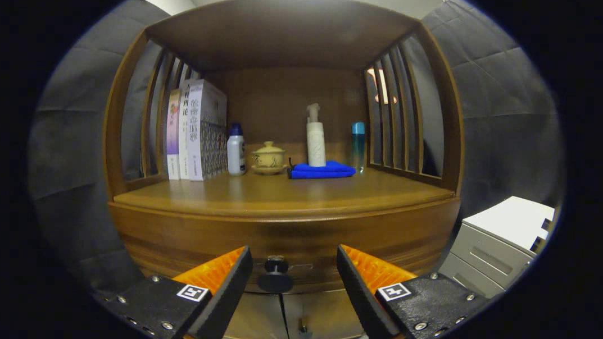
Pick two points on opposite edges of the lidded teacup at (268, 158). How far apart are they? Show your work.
Actual size: about 7.0 cm
Opposite edges: (254, 158), (284, 158)
Size in the image = 284 - 254 = 30 px
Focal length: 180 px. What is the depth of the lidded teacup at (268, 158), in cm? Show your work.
Distance = focal length * actual size / size in the image = 180 * 7.0 / 30 = 42.0 cm
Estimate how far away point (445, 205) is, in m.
0.194
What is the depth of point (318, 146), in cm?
44.5
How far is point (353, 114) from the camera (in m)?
0.521
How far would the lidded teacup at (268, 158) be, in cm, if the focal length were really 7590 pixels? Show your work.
Distance = focal length * actual size / size in the image = 7590 * 7.0 / 30 = 1771.0 cm
